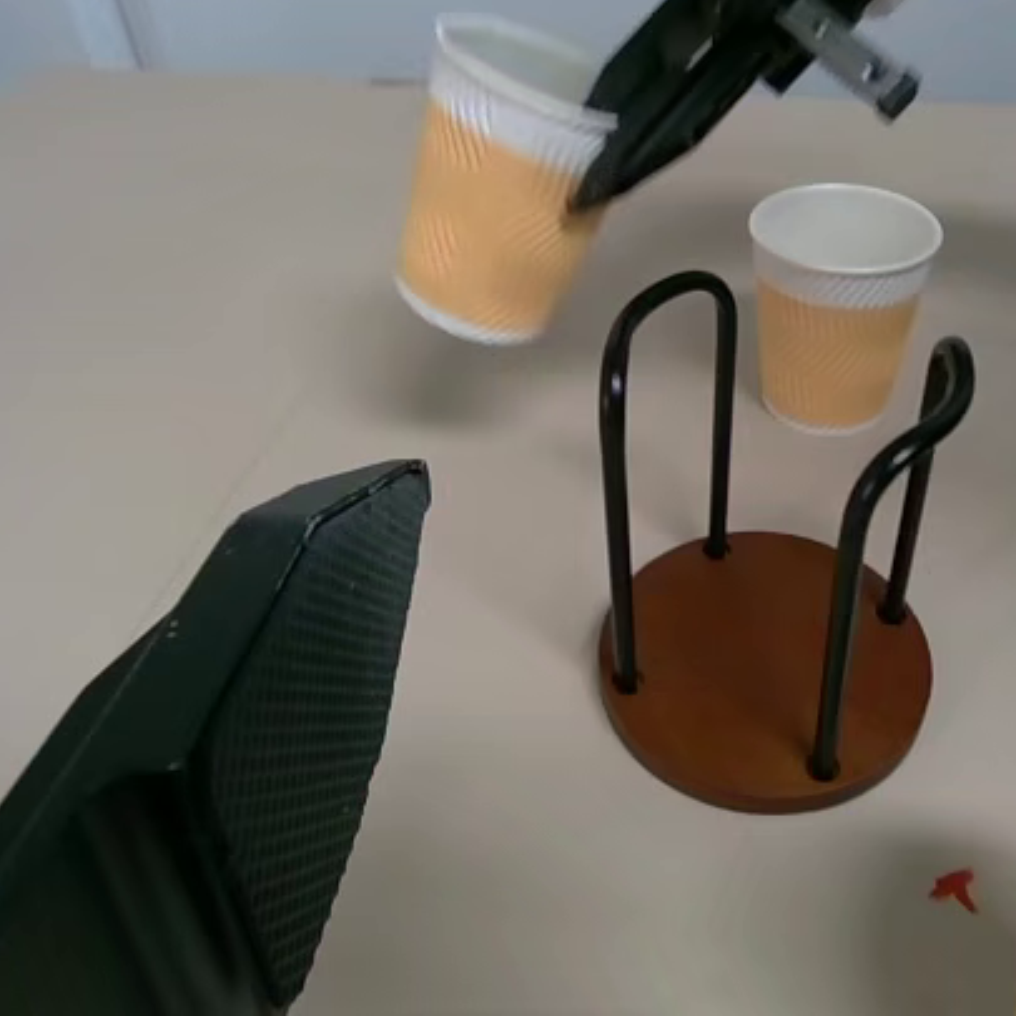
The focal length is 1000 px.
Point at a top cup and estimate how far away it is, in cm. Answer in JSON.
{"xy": [492, 239], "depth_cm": 31.5}
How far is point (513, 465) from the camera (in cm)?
39.5
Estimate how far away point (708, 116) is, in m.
0.296
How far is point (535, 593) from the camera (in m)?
0.345
